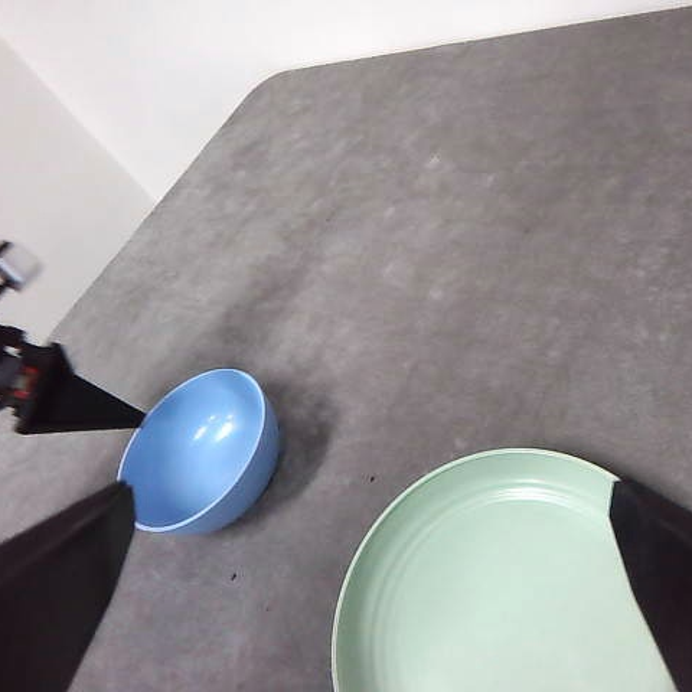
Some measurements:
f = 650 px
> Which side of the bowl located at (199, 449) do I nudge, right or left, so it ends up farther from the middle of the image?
right
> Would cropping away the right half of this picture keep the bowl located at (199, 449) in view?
yes
